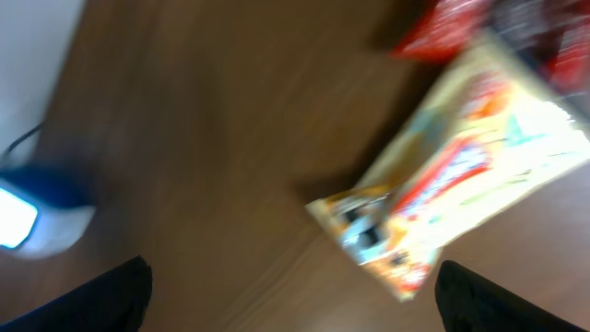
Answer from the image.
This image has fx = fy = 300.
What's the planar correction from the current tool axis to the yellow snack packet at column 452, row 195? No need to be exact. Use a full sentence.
Aligning the claw with the yellow snack packet at column 452, row 195 in the gripper frame takes 0.13 m right and 0.06 m down.
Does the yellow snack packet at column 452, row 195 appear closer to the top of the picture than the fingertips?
Yes.
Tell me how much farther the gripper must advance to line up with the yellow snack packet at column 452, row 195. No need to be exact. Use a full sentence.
For the fingertips to be even with the yellow snack packet at column 452, row 195, the arm must advance 0.15 m.
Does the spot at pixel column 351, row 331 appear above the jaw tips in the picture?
No.
